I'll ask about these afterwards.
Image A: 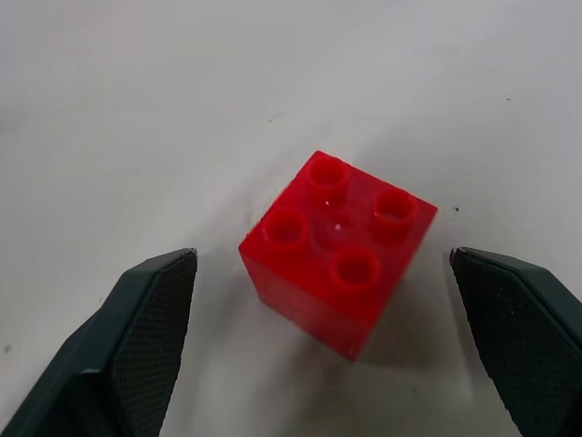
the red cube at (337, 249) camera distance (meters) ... 0.078
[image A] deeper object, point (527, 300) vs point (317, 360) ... point (317, 360)
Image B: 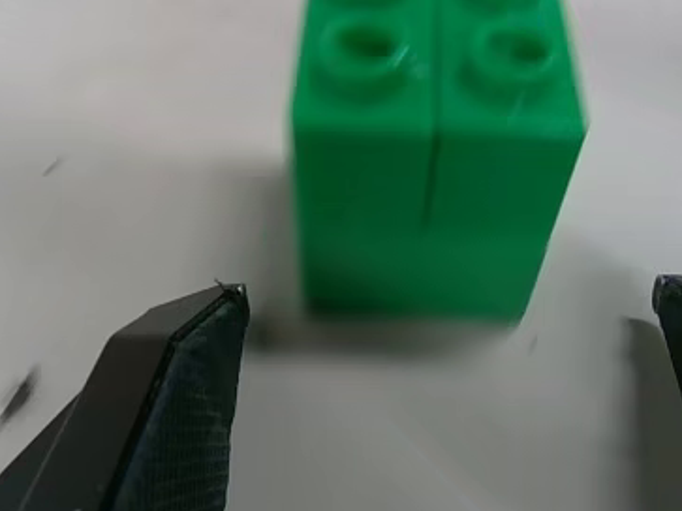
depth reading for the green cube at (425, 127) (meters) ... 0.077
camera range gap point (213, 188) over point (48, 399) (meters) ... 0.022
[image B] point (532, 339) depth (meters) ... 0.100
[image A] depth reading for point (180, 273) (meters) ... 0.085
